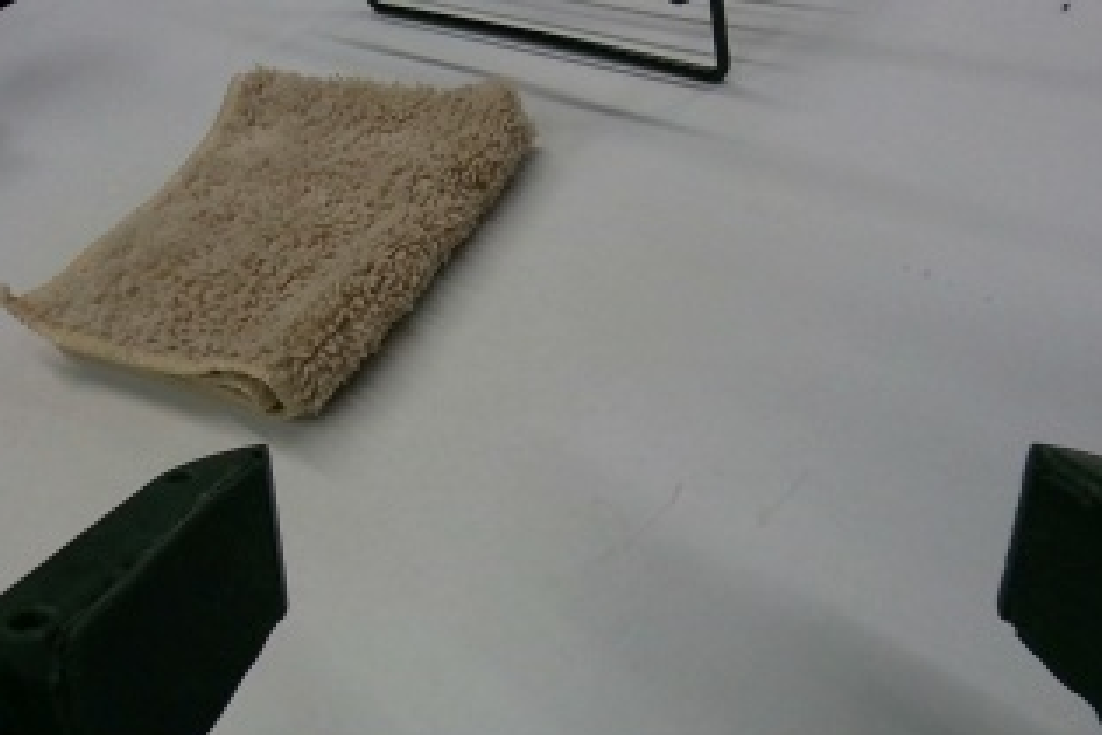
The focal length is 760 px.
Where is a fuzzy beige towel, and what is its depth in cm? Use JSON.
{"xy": [243, 288], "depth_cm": 21.4}
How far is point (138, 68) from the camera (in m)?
0.39
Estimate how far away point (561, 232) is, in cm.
22.1
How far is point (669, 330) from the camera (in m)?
0.19
